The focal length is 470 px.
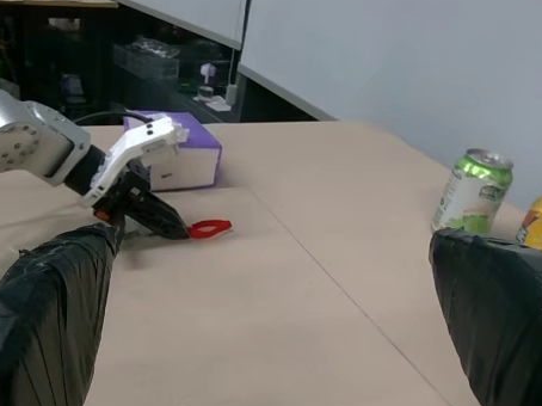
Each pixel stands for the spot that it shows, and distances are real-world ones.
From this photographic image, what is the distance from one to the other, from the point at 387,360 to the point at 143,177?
27.2cm

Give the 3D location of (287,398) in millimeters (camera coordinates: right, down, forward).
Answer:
(11, 142, 344)

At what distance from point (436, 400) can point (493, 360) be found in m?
0.328

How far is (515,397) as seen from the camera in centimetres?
7.5

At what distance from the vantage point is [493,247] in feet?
0.275

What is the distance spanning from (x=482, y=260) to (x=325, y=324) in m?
0.352

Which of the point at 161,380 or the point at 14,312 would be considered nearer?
the point at 14,312

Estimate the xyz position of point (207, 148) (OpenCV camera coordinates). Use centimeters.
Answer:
(-7.8, -6.6, 57.0)

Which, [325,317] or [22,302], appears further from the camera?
[325,317]

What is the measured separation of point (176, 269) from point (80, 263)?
1.225 ft

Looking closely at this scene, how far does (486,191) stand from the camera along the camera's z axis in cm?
54.8

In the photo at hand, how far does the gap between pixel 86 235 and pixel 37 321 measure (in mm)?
31

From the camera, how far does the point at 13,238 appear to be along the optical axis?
1.396 feet

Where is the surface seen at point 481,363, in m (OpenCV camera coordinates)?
(0.036, 0.028, 0.084)

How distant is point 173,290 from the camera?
416 mm

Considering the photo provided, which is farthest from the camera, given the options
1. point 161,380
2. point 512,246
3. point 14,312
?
point 161,380

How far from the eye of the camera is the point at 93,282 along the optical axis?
0.084 m

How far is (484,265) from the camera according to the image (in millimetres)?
84

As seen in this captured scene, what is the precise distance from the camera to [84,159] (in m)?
0.410

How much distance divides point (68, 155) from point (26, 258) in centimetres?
35.3

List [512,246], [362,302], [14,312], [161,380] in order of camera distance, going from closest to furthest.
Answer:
[14,312]
[512,246]
[161,380]
[362,302]

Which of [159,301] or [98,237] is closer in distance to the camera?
[98,237]

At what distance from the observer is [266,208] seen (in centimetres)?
58.1
